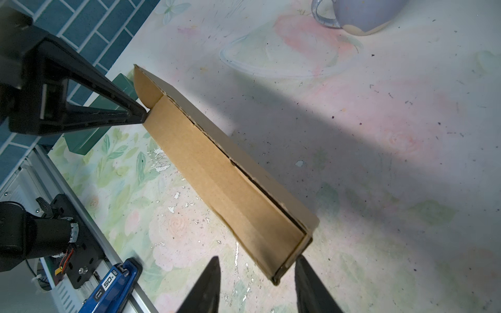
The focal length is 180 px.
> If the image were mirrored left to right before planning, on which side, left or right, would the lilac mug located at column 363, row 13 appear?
left
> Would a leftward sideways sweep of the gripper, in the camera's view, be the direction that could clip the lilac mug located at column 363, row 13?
no
